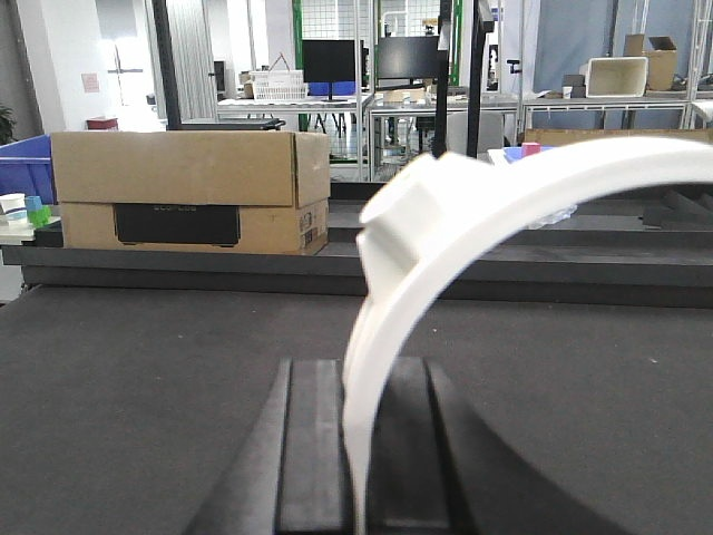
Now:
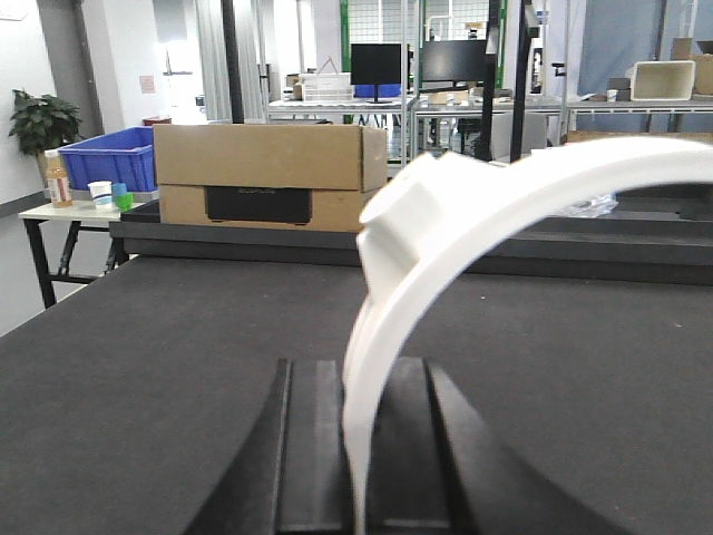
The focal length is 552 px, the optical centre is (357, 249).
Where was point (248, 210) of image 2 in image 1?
[167, 230]
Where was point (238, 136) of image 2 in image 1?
[151, 145]
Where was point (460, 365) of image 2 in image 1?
hidden
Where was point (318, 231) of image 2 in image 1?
[248, 254]
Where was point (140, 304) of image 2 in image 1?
[29, 350]
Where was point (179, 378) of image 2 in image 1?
[55, 457]
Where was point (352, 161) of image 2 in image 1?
[284, 172]
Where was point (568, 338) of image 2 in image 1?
[531, 381]
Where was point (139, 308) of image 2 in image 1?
[26, 355]
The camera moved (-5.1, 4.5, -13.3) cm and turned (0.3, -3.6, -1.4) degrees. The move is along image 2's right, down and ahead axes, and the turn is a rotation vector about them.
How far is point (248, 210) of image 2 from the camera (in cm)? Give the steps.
In image 1: (167, 230)
Lens distortion: small
Without the rotation = (167, 230) rotated by (-0.3, 3.6, 1.4) degrees = (206, 229)
Shift in x = 206 - 248 = -42 px
Pixels from centre = 206 - 357 = -151 px
Depth = (focal length * move right - pixels from centre * move ahead) / shift = (552 * (-5.1) - (-151) * (-13.3)) / (-42) = (-2815.2 - 2008.3) / (-42) = -4823.5 / (-42) = 114.8 cm
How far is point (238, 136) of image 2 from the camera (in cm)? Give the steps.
In image 1: (151, 145)
Lens distortion: small
Without the rotation = (151, 145) rotated by (-0.3, 3.6, 1.4) degrees = (192, 146)
Shift in x = 192 - 238 = -46 px
Pixels from centre = 192 - 357 = -165 px
Depth = (focal length * move right - pixels from centre * move ahead) / shift = (552 * (-5.1) - (-165) * (-13.3)) / (-46) = (-2815.2 - 2194.5) / (-46) = -5009.7 / (-46) = 108.9 cm
